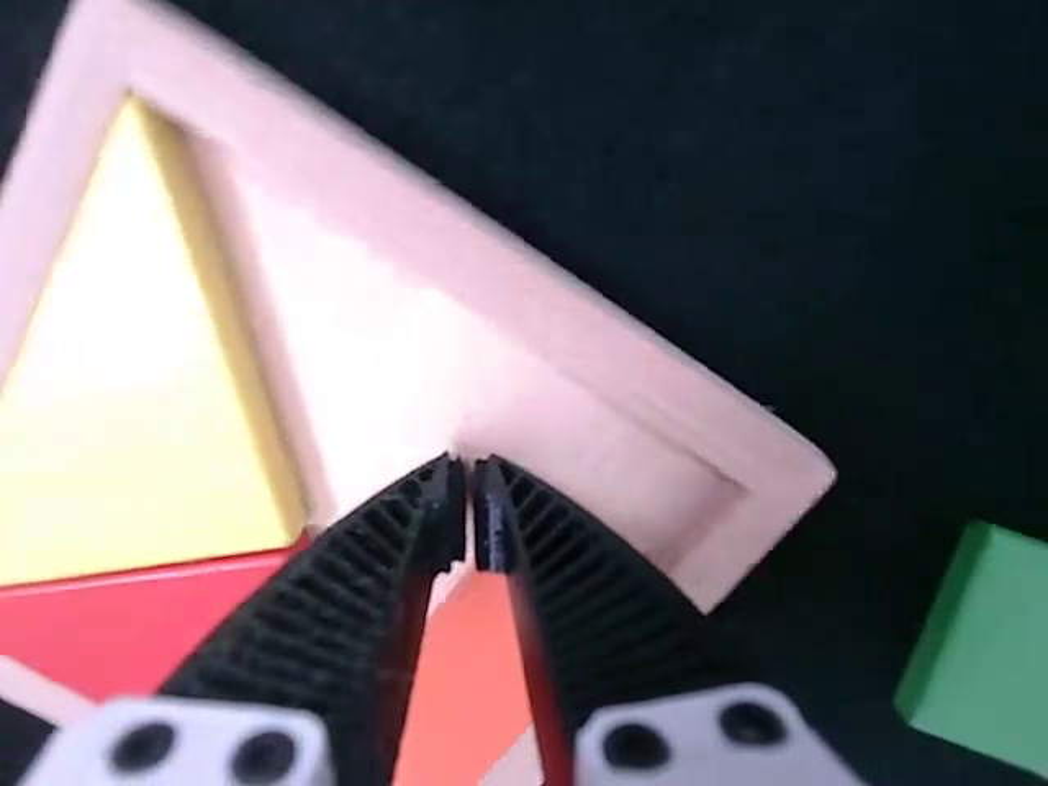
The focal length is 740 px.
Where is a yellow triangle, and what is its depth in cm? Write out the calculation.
Position in the image: (133, 395)
Opposite edges: (97, 161), (155, 565)
Apparent size = sqrt((155 - 97)^2 + (565 - 161)^2) = 408 px
Real size: about 6.8 cm
Distance from the camera = focal length * real size / apparent size = 740 * 6.8 / 408 = 12.3 cm
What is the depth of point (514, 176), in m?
0.11
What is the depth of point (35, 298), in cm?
11.5
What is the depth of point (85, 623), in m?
0.14
